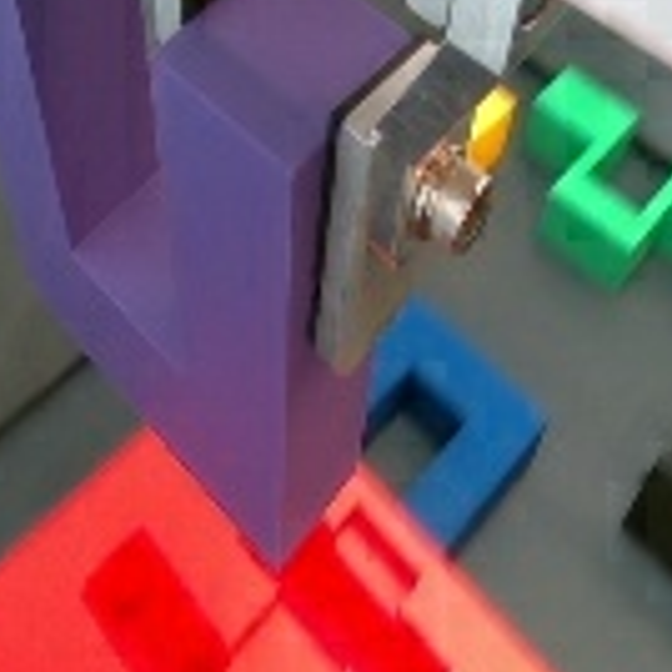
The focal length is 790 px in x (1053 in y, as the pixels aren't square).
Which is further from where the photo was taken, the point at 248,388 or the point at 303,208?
the point at 248,388

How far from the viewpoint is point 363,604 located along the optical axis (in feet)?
1.219

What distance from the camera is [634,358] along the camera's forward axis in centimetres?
52.2

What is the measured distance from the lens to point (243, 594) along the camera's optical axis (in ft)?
1.146

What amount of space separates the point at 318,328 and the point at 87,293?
0.079m

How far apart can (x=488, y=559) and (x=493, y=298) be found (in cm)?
15.0

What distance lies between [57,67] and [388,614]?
258mm

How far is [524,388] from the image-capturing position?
19.66 inches

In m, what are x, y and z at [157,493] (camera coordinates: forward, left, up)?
(0.371, 0.086, -0.057)

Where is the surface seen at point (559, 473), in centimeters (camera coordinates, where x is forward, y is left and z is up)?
(46.9, -12.7, -6.0)

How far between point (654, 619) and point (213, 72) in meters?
0.383

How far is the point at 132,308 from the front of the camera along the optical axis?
18.5 centimetres

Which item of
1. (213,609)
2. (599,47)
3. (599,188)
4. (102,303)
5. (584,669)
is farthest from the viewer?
(599,47)

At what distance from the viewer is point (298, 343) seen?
0.465 feet

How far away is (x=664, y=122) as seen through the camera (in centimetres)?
62.2

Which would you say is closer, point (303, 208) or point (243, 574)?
point (303, 208)

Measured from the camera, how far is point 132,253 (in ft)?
0.631

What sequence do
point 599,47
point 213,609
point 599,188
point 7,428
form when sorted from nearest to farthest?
point 213,609 < point 7,428 < point 599,188 < point 599,47

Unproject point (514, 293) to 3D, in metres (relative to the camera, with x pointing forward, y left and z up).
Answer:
(0.541, -0.116, 0.020)

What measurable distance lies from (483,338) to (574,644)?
0.159 metres

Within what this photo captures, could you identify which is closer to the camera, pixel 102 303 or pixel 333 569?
pixel 102 303

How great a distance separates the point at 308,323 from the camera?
0.142 meters

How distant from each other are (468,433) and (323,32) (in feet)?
1.073
